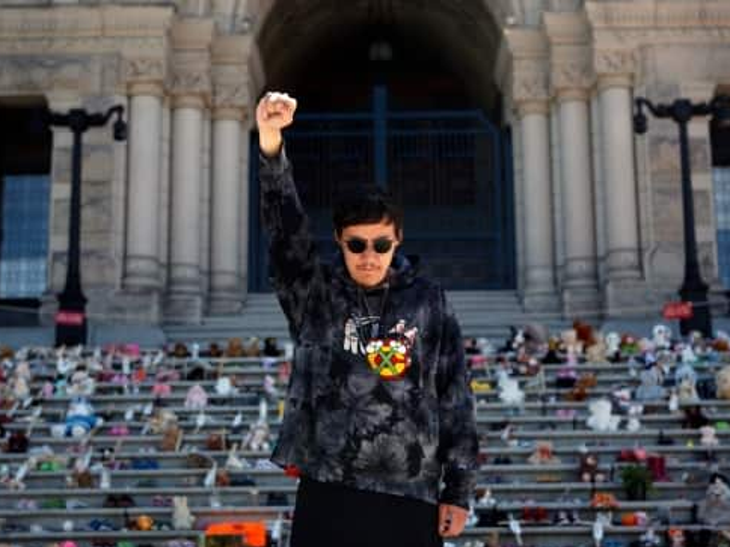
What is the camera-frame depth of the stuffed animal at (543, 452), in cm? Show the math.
Edge pixels: (528, 460), (558, 460)
Physical size across the line of sight ≈ 32.7 cm
Size in pixels = 558 - 528 = 30 px
Focal length ≈ 980 px
Distance from the camera = focal length × physical size / size in pixels = 980 × 32.7 / 30 = 1068.2 cm
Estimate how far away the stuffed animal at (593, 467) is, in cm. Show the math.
Edge pixels: (592, 451), (593, 485)
Physical size across the line of sight ≈ 34.1 cm
Size in pixels = √((593 - 592)² + (485 - 451)²) = 34 px
Distance from the camera = focal length × physical size / size in pixels = 980 × 34.1 / 34 = 982.9 cm
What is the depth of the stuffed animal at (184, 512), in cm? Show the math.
Edge pixels: (183, 495), (183, 530)
Physical size across the line of sight ≈ 31.9 cm
Size in pixels = 530 - 495 = 35 px
Distance from the camera = focal length × physical size / size in pixels = 980 × 31.9 / 35 = 893.2 cm
